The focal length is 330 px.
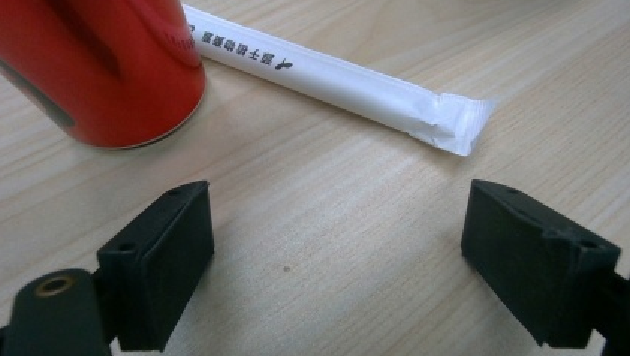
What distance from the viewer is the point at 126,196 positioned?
111 mm

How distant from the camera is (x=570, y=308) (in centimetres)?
6.1

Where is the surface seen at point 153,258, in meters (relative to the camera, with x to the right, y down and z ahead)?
(-0.030, 0.015, 0.061)

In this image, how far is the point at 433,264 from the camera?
101 millimetres

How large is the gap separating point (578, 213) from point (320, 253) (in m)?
0.089

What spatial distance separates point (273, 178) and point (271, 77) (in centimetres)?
4.3

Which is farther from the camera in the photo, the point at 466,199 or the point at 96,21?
the point at 466,199

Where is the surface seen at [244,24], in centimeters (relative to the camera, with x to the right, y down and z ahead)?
(-3.4, -7.4, 15.5)

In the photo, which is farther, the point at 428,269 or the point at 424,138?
the point at 424,138

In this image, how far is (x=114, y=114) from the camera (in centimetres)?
10.3

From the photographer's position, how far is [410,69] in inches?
5.59

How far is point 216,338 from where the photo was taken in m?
0.090

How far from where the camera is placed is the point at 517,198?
0.077 meters

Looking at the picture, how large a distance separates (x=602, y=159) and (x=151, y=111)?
0.163m

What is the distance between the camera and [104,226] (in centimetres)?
10.6

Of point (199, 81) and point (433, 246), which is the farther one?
point (199, 81)

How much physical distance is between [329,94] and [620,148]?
0.370 feet

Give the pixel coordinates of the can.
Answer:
[109,66]
